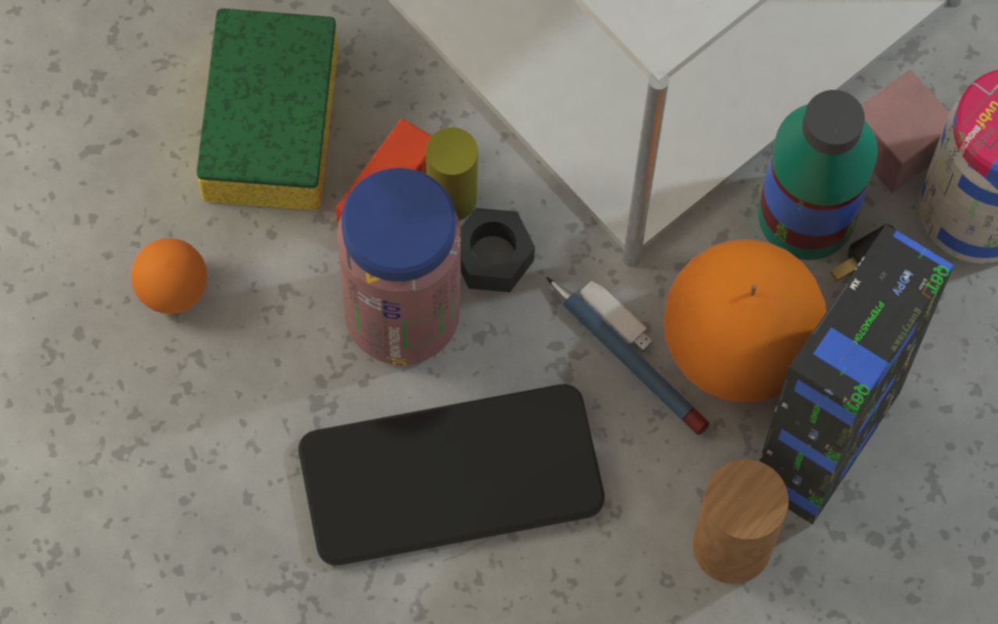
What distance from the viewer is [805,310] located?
1.51m

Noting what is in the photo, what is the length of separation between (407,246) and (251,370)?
6.18 inches

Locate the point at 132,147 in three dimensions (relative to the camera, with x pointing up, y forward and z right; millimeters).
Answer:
(89, 1615, -199)

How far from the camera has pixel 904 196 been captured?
1.61m

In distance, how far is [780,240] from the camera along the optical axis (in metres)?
1.59

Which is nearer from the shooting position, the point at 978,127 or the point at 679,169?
the point at 978,127

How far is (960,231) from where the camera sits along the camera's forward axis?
61.55 inches

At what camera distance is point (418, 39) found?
1.64 m

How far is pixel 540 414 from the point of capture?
1.56 meters

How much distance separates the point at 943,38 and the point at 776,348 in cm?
24.3

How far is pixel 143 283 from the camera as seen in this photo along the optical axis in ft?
5.09

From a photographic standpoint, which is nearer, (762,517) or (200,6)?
(762,517)

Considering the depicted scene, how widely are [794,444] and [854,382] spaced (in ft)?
0.30

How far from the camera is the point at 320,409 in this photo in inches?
61.56

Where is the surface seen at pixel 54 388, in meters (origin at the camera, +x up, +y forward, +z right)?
(-0.040, 1.565, -0.233)

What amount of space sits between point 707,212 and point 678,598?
0.22 m
